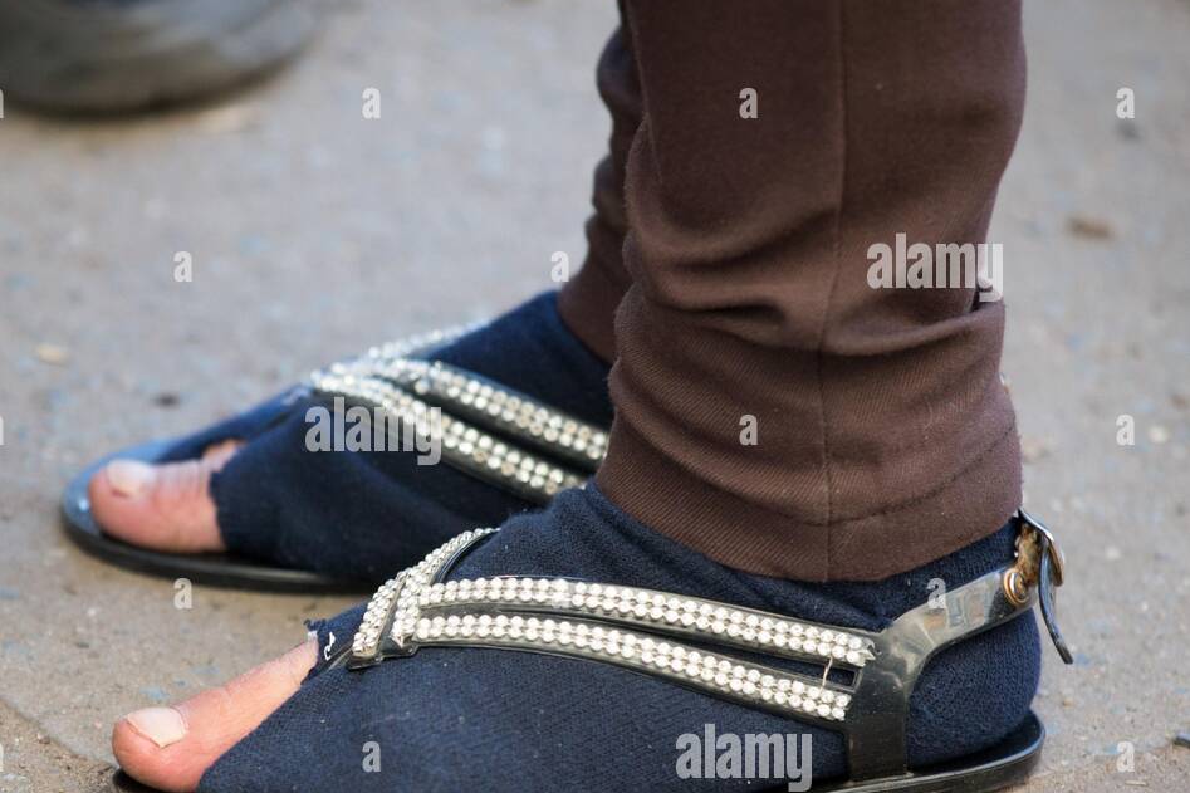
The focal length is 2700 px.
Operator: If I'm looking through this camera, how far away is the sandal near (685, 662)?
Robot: ~70.0 cm
